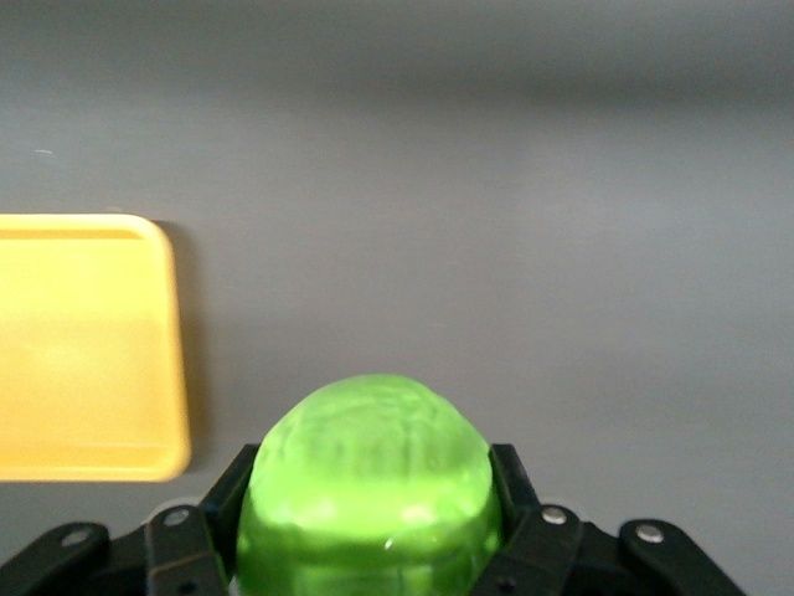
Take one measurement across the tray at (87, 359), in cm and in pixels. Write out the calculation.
Real size ≈ 26.2 cm
Opposite edges: (96, 215), (96, 481)
Size in pixels = 481 - 215 = 266 px
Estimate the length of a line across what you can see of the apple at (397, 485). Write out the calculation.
Real size ≈ 6.1 cm
Opposite edges: (248, 485), (494, 485)
Size in pixels = 494 - 248 = 246 px
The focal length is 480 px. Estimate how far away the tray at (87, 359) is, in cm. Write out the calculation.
Distance from the camera = focal length · real size / size in pixels = 480 · 26.2 / 266 = 47.3 cm
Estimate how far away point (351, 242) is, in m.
0.463
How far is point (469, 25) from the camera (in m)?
0.432
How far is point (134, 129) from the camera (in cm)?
44.7
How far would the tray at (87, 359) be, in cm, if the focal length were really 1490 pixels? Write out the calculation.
Distance from the camera = focal length · real size / size in pixels = 1490 · 26.2 / 266 = 146.8 cm
